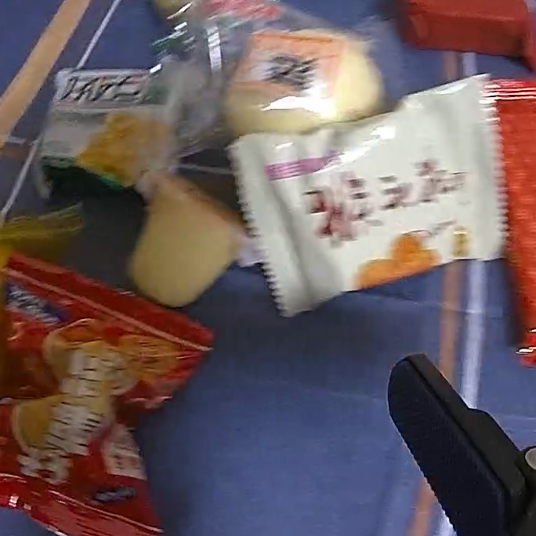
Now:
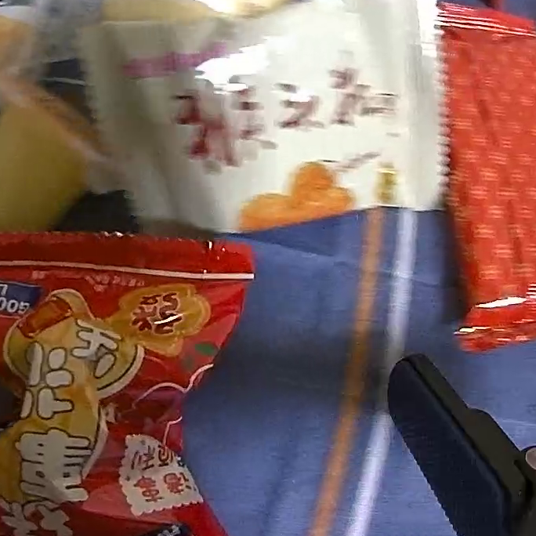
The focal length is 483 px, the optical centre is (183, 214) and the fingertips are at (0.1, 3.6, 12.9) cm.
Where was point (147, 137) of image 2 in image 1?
[286, 223]
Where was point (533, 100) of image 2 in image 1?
out of view
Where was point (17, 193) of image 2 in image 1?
[179, 269]
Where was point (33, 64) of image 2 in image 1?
[172, 158]
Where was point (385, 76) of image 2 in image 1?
[456, 160]
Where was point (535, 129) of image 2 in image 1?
out of view
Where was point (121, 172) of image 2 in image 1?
[264, 249]
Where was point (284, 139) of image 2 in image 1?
[386, 217]
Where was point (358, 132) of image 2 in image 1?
[439, 207]
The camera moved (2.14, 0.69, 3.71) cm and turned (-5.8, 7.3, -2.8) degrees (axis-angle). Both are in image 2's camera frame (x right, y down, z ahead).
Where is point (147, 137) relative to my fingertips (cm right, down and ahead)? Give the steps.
Same point in image 1: (286, 223)
Lens distortion: small
Without the rotation = (286, 223) rotated by (5.8, -7.3, 2.8) degrees = (224, 178)
Disparity in x = 224 − 147 = 77 px
Pixels from centre = 224 − 183 = 41 px
Depth = (focal length × move right − pixels from centre × move ahead) ÷ disparity = (483 × 2.14 − 41 × 3.71) ÷ 77 = (1033.62 − 152.11) ÷ 77 = 881.51 ÷ 77 = 11.4 cm
Right of the camera = (x − centre x) × depth ÷ focal length = (147 − 183) × 11.4 ÷ 483 = -0.8 cm
Down from the camera = (y − centre y) × depth ÷ focal length = (137 − 214) × 11.4 ÷ 483 = -1.8 cm
From the fingertips = (right, down, depth) − fingertips = (-0.8, -1.8, 11.4) − (0.1, 3.6, 12.9) = (-0.9, -5.4, -1.5) cm
Between the fingers? no
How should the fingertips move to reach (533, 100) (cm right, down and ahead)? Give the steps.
Same point in image 1: out of view, so can't triangulate
Estimated depth ≈ 12.5 cm
Right of the camera ≈ 11.5 cm
Down from the camera ≈ -3.8 cm
From the fingertips = (right, down, depth) − fingertips = (11.5, -3.8, 12.5) − (0.1, 3.6, 12.9) = (11.4, -7.4, -0.4) cm
Between the fingers? no
